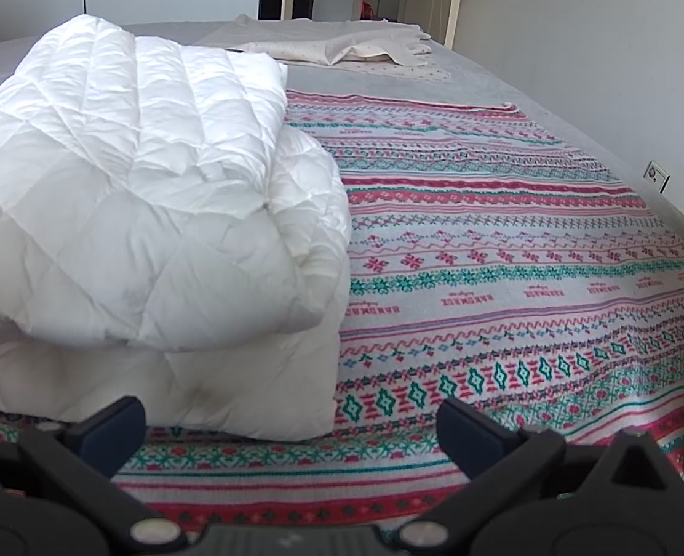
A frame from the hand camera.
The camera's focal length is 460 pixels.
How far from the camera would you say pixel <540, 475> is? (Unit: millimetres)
Approx. 70 millimetres
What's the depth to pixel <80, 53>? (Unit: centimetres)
Approx. 24.6 centimetres
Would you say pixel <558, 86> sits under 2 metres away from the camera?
Yep
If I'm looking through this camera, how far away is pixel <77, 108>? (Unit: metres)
Approx. 0.210 metres
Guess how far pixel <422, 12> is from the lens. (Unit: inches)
Approx. 86.1 inches
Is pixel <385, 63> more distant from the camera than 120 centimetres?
Nope
